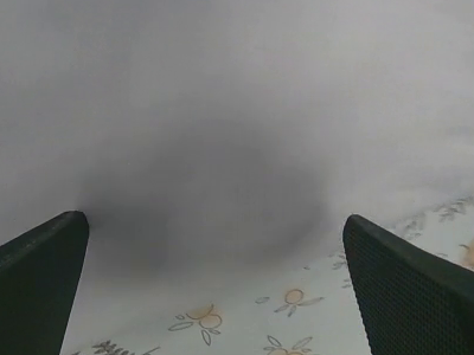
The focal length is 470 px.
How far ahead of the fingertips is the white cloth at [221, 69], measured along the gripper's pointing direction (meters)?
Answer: Approximately 0.05 m
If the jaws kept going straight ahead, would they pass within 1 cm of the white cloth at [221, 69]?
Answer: No
